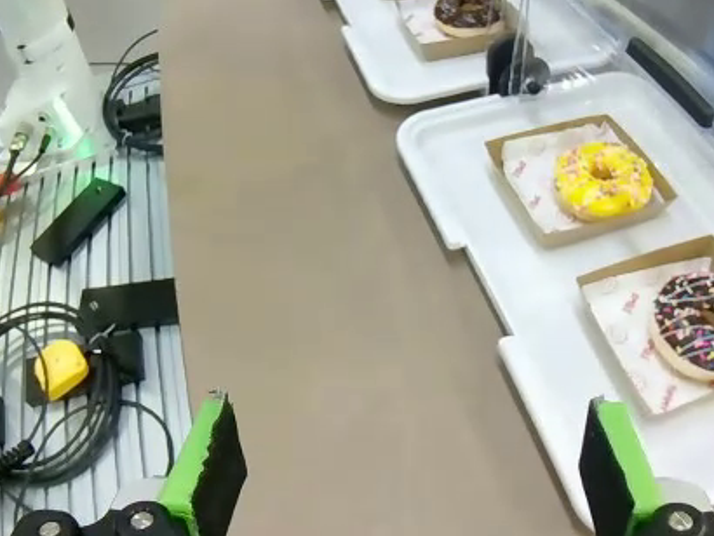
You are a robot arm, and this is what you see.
Check: the yellow sprinkled donut seen at <599, 176> nearer than 9.7 inches to camera? (Y/N)

N

Check: point <441, 103> nearer than 59 inches to camera? (Y/N)

Y

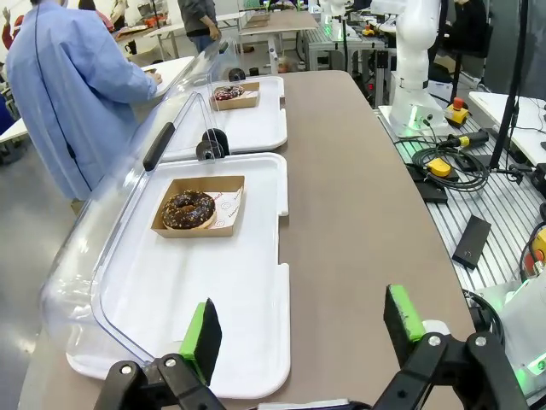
Check: the chocolate donut seen at <188, 209> nearer than 8.8 inches to camera? (Y/N)

N

Check: point <311, 47> nearer than 190 inches to camera? (Y/N)

Y

